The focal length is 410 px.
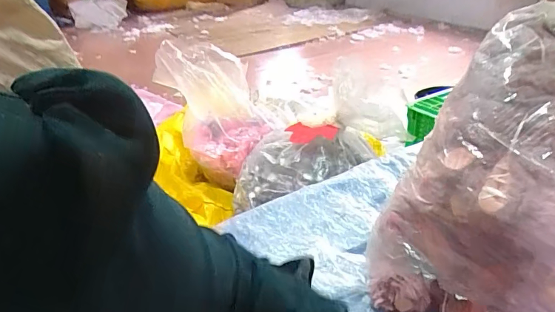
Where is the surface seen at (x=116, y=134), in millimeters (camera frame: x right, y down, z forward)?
(-57, -8, 152)

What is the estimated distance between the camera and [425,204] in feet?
1.702

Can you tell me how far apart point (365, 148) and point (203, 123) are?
0.545 metres

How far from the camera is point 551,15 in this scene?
54.5 cm

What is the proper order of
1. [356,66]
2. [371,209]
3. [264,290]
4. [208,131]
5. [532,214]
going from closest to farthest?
[264,290], [532,214], [371,209], [356,66], [208,131]

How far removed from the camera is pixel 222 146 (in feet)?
4.549

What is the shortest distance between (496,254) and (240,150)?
99.5cm

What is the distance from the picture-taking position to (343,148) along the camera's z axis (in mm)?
1142

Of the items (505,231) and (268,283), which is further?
(505,231)

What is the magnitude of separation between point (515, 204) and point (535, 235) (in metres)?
0.036

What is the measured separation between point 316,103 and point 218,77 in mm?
1028

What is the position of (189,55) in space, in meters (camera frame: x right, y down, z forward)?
(-0.278, -0.322, 1.348)

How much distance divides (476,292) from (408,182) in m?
0.169

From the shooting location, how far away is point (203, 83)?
1.387 metres

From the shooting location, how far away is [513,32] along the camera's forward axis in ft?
1.816

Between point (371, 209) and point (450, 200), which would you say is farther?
point (371, 209)

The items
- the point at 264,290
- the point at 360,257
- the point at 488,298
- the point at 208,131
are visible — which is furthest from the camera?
the point at 208,131

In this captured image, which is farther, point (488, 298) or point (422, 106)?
point (422, 106)

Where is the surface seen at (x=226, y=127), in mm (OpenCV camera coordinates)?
(-171, -97, 1428)

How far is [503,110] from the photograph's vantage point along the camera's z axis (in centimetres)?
47.4

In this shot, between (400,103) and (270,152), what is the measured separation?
0.405m

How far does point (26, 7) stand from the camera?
1.394ft

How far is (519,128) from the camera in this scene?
1.510ft
